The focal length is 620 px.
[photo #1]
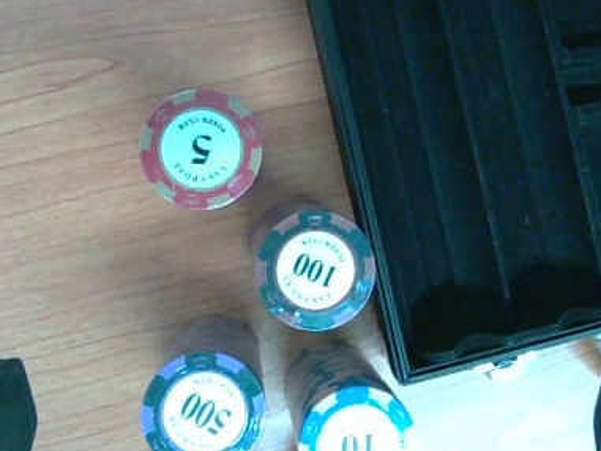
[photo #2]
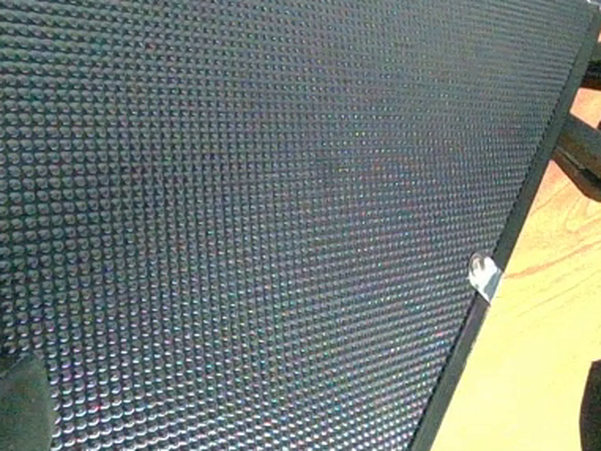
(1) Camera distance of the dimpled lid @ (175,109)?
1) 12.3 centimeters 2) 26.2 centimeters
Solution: 1
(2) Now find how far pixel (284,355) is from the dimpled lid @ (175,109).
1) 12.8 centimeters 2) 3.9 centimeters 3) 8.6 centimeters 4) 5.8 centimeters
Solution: 4
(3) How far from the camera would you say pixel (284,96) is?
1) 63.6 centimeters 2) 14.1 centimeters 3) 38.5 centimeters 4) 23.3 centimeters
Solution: 2
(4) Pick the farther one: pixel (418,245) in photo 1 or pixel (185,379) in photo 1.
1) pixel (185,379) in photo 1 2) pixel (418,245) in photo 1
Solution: 2
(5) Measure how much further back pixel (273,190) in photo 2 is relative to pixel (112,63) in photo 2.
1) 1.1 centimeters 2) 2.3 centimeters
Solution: 2
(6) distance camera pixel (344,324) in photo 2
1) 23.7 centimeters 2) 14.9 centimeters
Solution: 2
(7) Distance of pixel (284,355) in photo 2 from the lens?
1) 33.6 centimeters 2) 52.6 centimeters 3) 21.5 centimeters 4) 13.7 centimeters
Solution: 4
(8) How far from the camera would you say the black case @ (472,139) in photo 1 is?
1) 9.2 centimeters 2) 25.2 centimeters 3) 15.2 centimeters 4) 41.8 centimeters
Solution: 2
